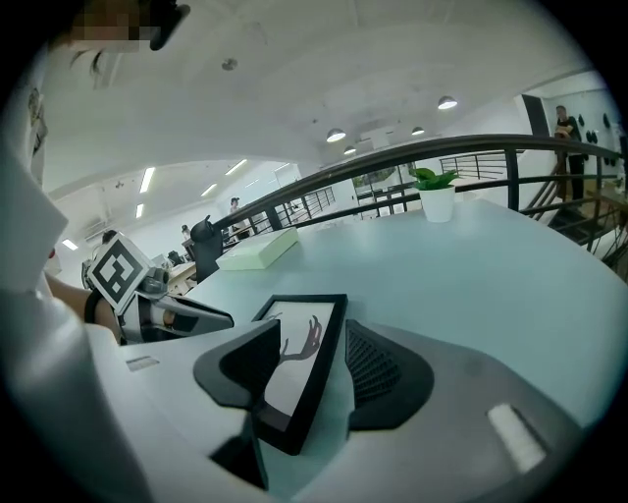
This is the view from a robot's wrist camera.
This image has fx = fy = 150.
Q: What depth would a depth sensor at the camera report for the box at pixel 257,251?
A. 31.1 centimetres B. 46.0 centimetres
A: B. 46.0 centimetres
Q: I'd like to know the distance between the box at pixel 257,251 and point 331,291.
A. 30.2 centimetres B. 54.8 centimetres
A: A. 30.2 centimetres
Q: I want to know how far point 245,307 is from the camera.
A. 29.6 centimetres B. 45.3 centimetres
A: A. 29.6 centimetres
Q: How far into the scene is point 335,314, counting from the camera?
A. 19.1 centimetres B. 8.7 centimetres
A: A. 19.1 centimetres
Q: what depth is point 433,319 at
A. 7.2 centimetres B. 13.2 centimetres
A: B. 13.2 centimetres
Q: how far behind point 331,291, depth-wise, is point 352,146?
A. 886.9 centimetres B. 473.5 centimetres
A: B. 473.5 centimetres
